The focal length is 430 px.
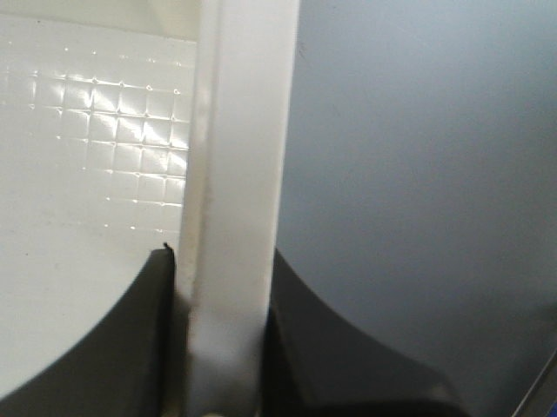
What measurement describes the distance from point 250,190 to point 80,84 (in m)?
0.249

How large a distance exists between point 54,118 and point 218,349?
0.259 meters

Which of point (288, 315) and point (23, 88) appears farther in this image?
point (23, 88)

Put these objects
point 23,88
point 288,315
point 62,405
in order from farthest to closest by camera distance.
point 23,88 > point 288,315 > point 62,405

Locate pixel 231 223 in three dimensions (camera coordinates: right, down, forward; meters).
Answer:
(-0.008, 0.006, 0.080)

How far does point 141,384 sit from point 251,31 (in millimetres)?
64

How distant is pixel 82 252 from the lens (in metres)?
0.293

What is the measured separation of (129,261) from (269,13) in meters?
0.248

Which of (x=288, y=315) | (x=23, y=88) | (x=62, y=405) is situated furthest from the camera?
(x=23, y=88)

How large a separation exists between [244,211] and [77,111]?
247 millimetres

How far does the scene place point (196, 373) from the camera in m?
0.079

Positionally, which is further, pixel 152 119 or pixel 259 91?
pixel 152 119

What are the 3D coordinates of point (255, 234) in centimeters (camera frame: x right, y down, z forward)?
(-0.4, 0.8, 8.3)

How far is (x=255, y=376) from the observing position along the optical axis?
3.20 inches

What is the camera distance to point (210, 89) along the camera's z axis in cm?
8.2

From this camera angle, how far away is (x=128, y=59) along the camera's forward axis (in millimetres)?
288

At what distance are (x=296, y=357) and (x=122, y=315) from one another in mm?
34

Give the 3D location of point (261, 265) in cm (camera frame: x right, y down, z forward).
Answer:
(-0.3, 1.4, 8.1)

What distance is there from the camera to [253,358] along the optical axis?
3.17 inches

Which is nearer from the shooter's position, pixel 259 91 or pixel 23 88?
pixel 259 91

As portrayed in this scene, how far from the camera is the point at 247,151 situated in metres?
0.081

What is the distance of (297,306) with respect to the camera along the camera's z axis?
0.079 metres

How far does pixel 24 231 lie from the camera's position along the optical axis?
0.944ft
